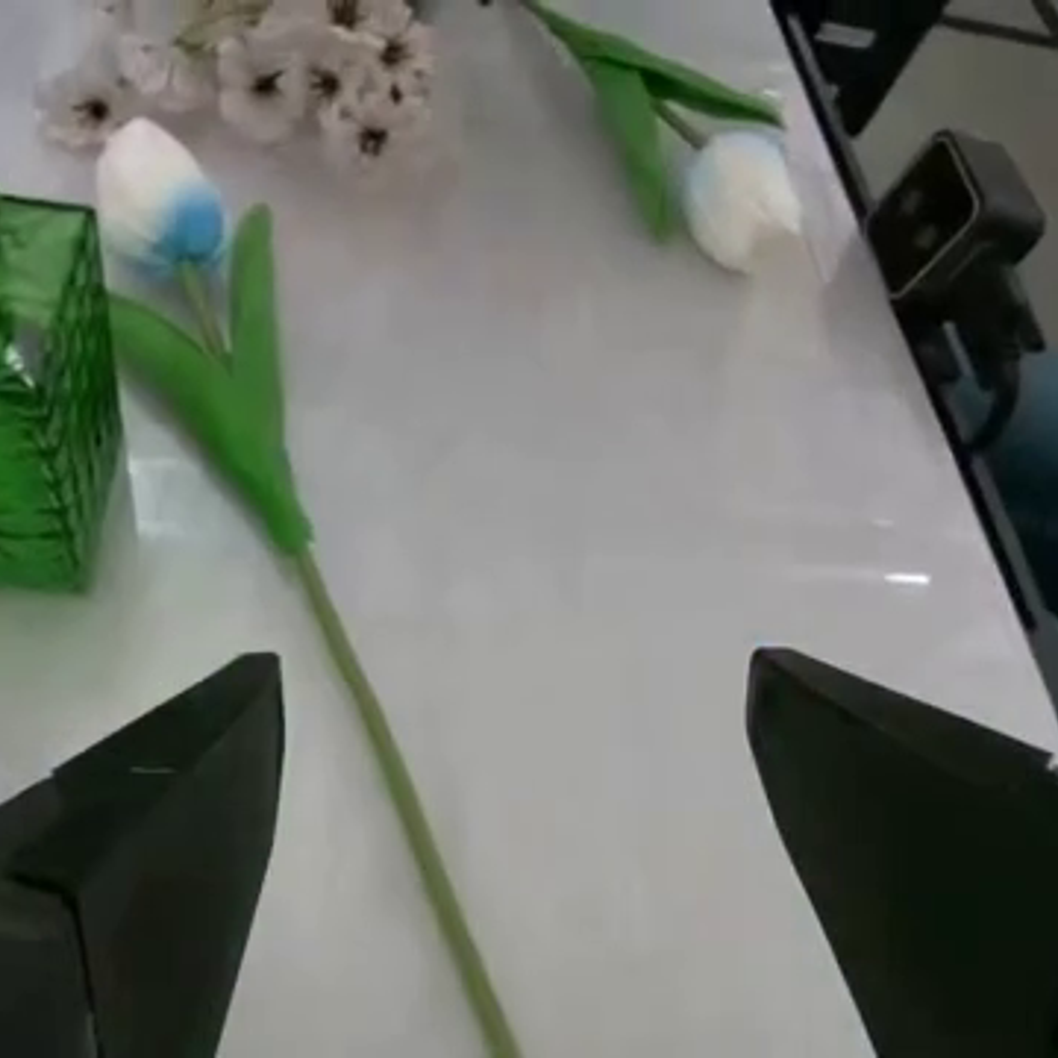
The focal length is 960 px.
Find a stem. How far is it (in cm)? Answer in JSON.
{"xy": [339, 633], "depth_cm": 23.4}
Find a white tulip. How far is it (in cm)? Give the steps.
Position in the image: (739, 189)
Edges: (719, 137), (757, 254)
Size in pixels = √((757 - 719)² + (254 - 137)²) = 123 px
True size ≈ 4.3 cm
Distance from the camera = focal length · true size / size in pixels = 960 · 4.3 / 123 = 33.6 cm
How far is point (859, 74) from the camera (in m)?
0.730
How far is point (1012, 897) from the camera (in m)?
0.065
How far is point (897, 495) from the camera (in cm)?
30.2
